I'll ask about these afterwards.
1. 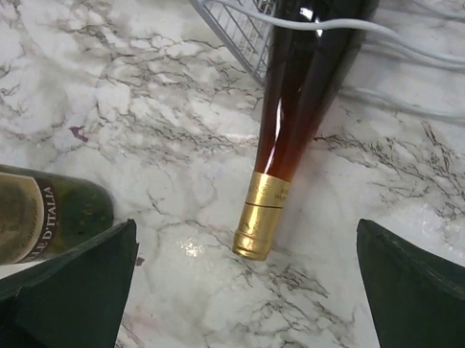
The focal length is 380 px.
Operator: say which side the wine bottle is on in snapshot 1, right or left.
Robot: right
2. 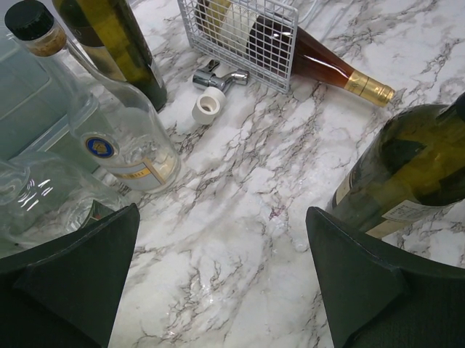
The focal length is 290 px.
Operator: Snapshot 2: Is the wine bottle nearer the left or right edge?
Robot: right
